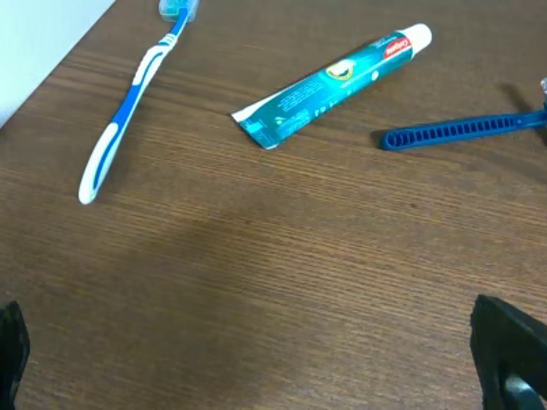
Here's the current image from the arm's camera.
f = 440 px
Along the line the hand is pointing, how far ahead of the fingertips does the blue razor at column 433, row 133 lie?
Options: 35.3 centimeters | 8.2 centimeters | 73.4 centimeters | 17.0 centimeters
17.0 centimeters
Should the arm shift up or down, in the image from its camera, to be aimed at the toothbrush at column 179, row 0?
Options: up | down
up
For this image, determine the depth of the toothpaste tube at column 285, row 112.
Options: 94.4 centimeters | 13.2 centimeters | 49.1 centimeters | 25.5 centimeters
25.5 centimeters
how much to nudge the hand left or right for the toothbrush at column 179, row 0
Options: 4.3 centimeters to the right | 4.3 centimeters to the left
4.3 centimeters to the left
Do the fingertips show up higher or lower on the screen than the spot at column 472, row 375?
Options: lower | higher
higher
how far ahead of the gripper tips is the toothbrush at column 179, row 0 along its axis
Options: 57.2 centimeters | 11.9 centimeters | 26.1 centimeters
26.1 centimeters
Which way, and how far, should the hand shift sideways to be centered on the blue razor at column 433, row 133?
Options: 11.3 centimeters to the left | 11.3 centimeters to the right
11.3 centimeters to the right
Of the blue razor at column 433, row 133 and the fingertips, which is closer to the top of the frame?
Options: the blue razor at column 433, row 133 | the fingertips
the blue razor at column 433, row 133
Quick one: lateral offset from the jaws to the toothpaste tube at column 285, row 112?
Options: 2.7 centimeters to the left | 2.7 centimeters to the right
2.7 centimeters to the right
